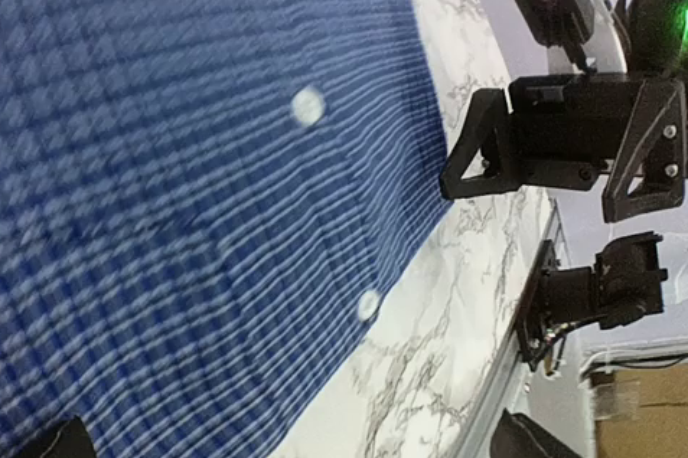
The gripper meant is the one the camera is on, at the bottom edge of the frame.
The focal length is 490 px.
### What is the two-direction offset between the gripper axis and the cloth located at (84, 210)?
5.3 cm left; 3.6 cm up

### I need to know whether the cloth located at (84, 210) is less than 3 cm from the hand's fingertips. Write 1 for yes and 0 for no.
0

